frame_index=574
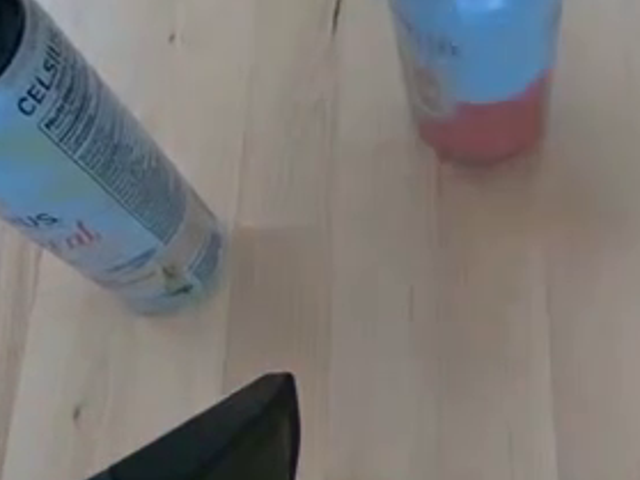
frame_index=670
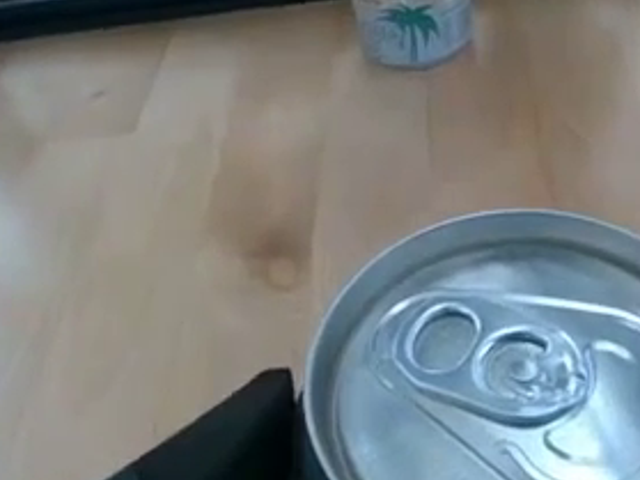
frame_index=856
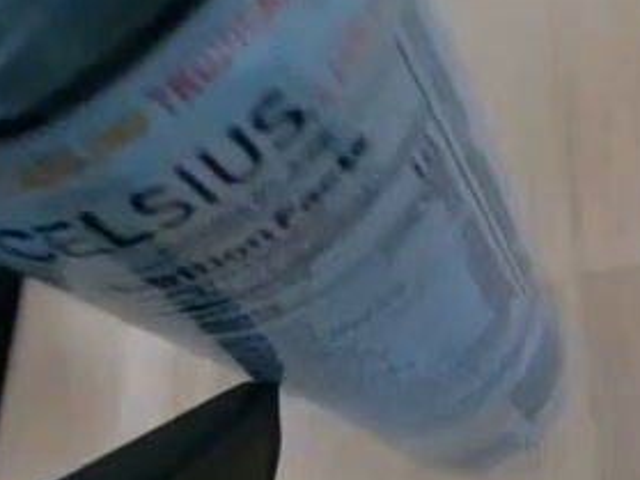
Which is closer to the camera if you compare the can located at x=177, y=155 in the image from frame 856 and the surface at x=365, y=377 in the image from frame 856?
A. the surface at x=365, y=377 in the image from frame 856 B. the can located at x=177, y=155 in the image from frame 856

B

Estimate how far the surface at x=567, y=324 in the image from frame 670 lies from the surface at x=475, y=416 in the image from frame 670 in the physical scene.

0.7 inches

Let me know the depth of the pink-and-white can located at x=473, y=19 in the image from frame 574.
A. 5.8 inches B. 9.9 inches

B

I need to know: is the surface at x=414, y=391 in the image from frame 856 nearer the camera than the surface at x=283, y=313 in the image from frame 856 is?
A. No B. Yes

A

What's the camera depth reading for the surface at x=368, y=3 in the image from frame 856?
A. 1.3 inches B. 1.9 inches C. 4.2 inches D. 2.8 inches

D

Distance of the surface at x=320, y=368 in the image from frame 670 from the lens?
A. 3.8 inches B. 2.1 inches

A

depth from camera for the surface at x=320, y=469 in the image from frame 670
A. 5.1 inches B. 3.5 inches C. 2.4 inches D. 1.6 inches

B

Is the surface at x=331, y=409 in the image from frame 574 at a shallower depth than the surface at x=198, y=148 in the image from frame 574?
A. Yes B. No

A

